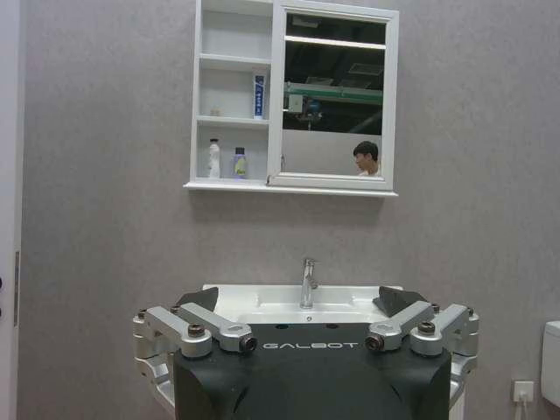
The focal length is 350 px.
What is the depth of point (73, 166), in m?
1.266
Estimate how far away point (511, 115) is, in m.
1.457
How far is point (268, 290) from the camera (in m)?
1.334
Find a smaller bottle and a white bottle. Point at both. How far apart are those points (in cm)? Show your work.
Smaller bottle: pixel (240, 161), depth ≈ 125.9 cm
White bottle: pixel (214, 149), depth ≈ 124.9 cm
Offset in the image plane ≈ 10.1 cm
Depth offset = 125.9 - 124.9 = 1.0 cm
Distance = √(offset in the image plane² + depth offset²) = √(10.1² + 1.0²) = 10.1 cm
